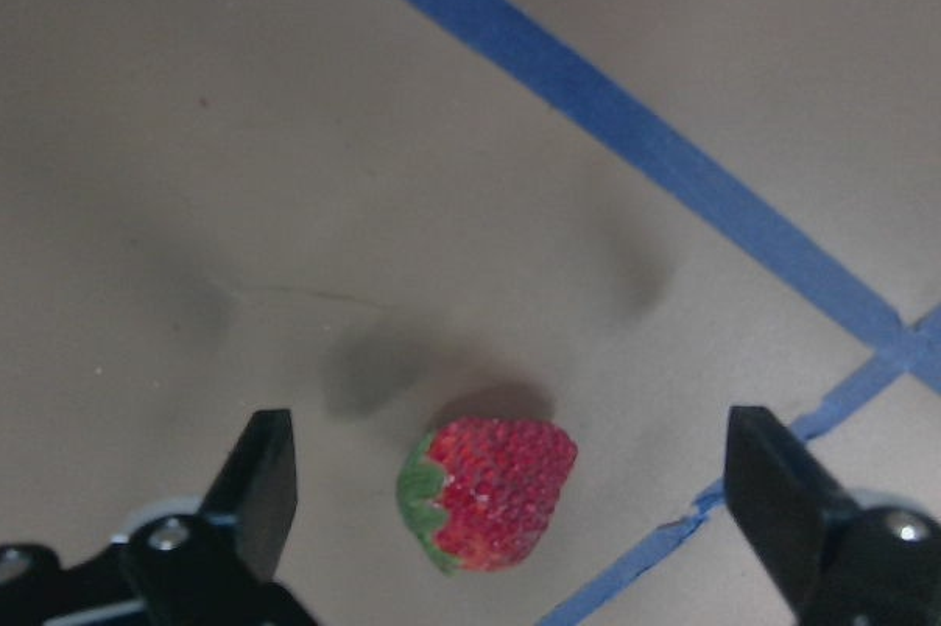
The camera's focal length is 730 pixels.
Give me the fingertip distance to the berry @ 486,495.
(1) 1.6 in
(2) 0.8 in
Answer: (2) 0.8 in
